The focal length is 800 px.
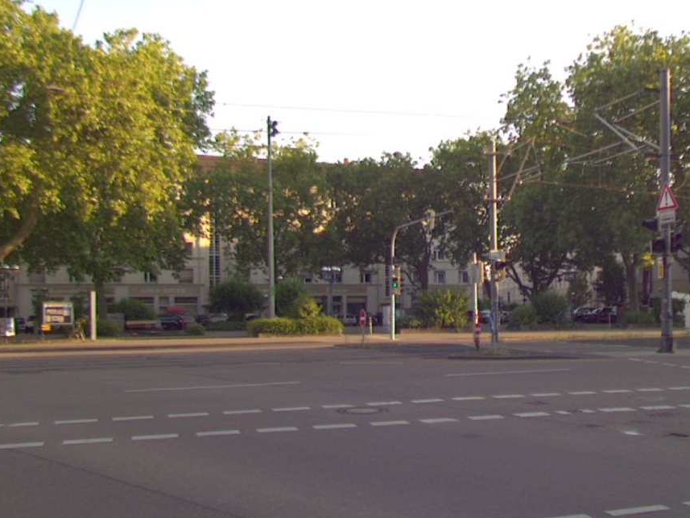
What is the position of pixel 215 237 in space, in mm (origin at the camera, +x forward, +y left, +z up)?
(78027, 12003, 1948)

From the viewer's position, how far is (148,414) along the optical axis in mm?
11578

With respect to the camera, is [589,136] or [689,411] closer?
[689,411]

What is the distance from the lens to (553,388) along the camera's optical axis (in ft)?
46.1

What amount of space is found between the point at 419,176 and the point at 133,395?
65.1 meters

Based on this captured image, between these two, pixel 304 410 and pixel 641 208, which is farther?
pixel 641 208

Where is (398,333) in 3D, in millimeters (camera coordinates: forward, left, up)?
(45865, -3174, -4165)

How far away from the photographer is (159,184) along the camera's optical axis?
133 feet

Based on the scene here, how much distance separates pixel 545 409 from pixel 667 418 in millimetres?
1694

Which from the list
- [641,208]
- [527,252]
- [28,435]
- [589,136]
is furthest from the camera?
[527,252]

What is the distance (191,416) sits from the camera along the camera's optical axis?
1131cm

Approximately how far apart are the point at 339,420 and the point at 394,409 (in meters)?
1.27

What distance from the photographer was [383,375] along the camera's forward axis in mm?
17191

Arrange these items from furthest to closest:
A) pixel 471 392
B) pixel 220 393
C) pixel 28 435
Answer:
pixel 220 393
pixel 471 392
pixel 28 435

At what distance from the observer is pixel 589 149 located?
54910 millimetres

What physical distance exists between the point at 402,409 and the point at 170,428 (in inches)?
126

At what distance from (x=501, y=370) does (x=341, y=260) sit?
5348cm

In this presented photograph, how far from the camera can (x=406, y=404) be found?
12162 millimetres

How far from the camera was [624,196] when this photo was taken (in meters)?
49.9

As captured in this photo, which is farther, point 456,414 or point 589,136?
point 589,136

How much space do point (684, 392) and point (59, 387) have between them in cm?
1166

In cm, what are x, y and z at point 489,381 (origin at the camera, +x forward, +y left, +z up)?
(1542, -282, -232)

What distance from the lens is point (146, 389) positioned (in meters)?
15.2
